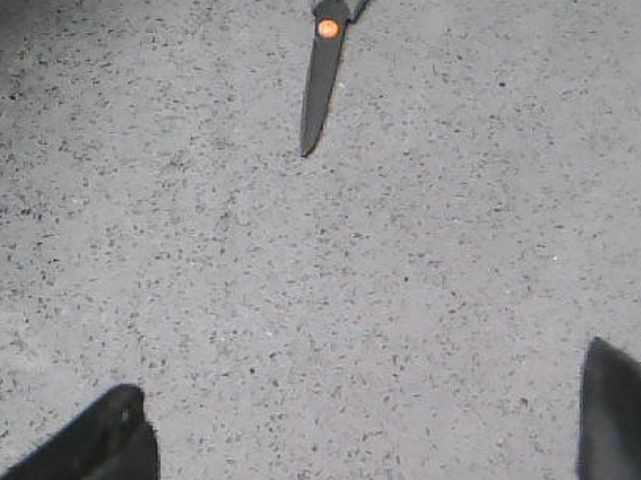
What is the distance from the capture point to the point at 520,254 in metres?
0.333

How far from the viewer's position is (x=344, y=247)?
0.327m

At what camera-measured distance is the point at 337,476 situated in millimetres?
274

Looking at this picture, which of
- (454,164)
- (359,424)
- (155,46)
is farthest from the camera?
(155,46)

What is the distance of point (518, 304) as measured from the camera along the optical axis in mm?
319

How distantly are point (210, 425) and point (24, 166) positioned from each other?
141 mm

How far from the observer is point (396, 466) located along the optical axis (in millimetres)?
278

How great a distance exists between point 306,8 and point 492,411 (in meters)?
0.232

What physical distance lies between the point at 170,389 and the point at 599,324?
17.3 centimetres

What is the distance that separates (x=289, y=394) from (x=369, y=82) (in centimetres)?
16.8

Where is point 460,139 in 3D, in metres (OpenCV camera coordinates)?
(0.067, -0.048, 0.367)

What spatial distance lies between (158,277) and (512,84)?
8.03 inches

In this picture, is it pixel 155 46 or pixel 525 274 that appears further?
pixel 155 46

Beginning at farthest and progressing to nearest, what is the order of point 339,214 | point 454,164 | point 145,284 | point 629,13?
point 629,13
point 454,164
point 339,214
point 145,284

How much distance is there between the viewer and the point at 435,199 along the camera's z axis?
346 millimetres

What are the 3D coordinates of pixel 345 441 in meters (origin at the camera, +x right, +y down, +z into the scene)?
(0.009, 0.073, 0.281)

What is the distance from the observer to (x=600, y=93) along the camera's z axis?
0.393m

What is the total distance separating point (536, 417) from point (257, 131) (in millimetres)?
174

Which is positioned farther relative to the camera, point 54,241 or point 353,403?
point 54,241

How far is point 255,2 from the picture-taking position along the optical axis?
40.8cm

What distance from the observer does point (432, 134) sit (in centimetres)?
36.7

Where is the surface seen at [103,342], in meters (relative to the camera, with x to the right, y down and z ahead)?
(-0.081, 0.038, 0.295)
